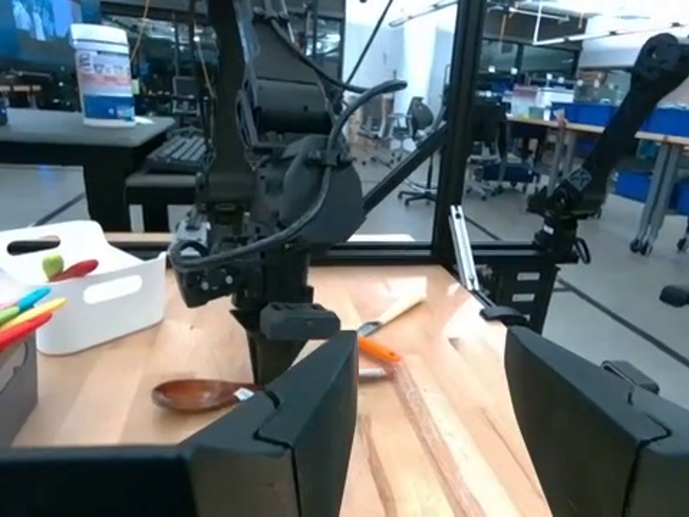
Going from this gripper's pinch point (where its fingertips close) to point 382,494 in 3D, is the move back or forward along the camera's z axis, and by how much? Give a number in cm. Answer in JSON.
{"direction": "forward", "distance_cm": 22.1}

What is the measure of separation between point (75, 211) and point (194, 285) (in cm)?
384.5

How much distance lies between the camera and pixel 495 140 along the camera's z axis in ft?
17.240

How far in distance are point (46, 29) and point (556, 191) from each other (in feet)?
3.806

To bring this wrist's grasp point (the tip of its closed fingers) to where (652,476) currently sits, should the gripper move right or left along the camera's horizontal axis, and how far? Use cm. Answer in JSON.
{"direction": "right", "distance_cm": 1.7}

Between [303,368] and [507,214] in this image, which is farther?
[507,214]

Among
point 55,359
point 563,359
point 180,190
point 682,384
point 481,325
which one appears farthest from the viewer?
point 682,384

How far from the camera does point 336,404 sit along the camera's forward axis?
8.1 cm

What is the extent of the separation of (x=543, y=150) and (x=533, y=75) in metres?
0.880

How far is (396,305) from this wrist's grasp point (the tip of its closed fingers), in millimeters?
508

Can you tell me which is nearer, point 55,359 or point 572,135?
point 55,359

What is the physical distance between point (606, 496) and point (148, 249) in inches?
30.63

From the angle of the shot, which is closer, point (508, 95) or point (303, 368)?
point (303, 368)

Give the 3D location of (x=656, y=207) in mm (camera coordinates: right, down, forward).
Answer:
(2626, -431, 3674)

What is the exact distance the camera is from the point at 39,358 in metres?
0.480

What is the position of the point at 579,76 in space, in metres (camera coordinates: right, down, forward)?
(2.666, -2.067, 5.055)

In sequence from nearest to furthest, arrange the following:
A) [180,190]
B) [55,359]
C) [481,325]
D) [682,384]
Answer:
[55,359] < [481,325] < [180,190] < [682,384]

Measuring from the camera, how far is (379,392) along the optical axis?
0.445 metres

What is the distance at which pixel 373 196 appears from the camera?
2.395 feet

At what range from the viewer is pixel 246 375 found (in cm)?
46.5

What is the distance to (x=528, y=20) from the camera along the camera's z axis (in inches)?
197.30

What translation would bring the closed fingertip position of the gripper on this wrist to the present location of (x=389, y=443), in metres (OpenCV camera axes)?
(0.018, 0.132, 0.272)

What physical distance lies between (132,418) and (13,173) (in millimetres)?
5394

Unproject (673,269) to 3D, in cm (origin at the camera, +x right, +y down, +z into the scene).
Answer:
(263.5, 8.5, 347.5)

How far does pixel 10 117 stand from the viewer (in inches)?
46.04

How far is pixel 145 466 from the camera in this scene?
37 mm

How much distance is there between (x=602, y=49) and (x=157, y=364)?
5877 millimetres
